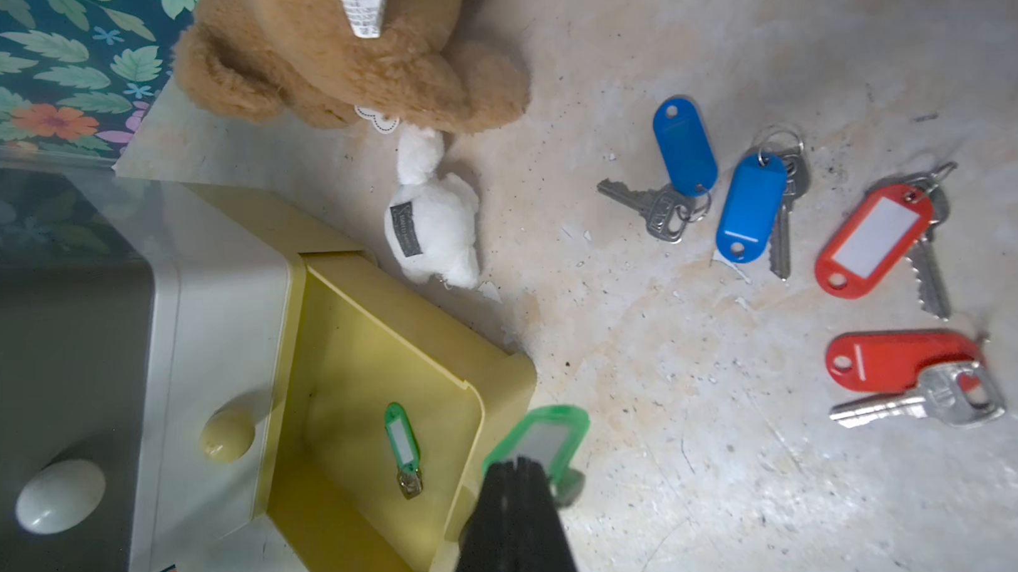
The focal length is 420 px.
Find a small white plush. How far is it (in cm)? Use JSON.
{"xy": [435, 230], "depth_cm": 25.6}
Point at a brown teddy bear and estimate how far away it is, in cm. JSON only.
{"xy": [351, 9], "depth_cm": 17.3}
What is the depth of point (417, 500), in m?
0.321
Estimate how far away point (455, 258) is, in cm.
26.4
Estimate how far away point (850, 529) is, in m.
0.183
